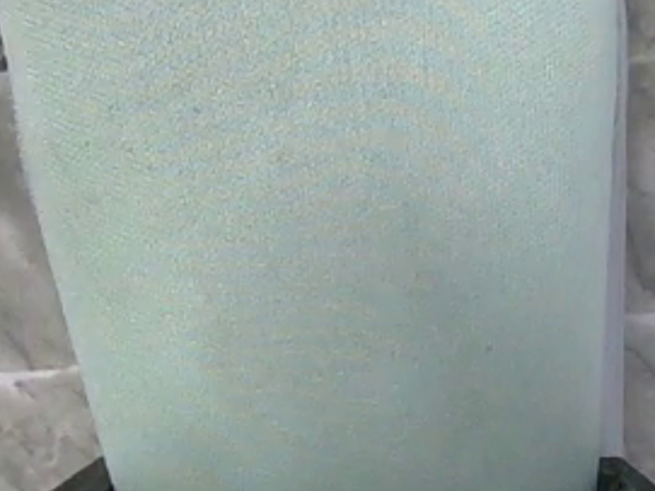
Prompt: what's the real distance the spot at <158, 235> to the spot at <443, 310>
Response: 31 millimetres

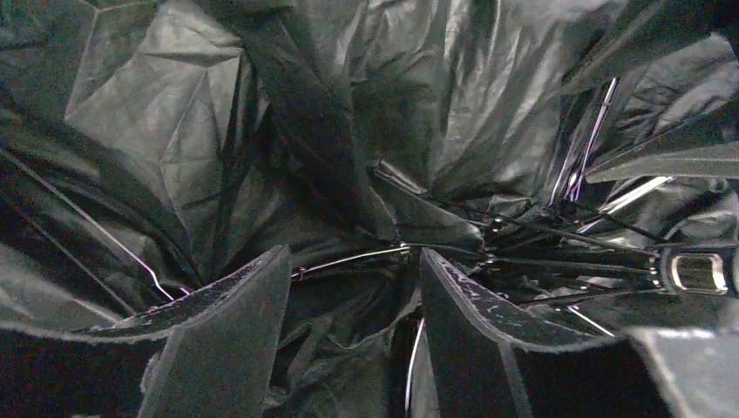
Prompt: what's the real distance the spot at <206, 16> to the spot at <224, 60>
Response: 24 millimetres

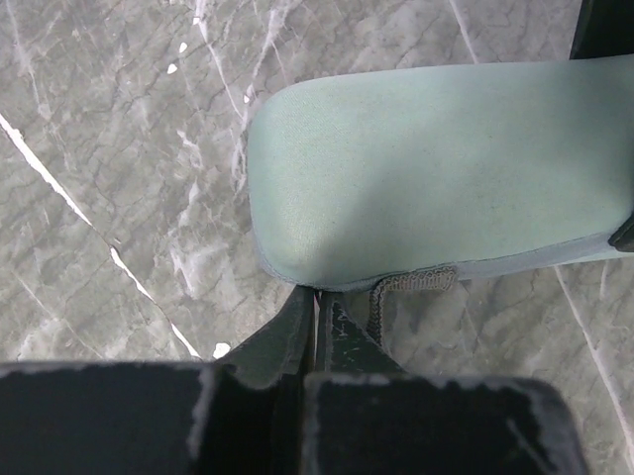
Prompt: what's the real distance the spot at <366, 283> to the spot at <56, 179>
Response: 142 millimetres

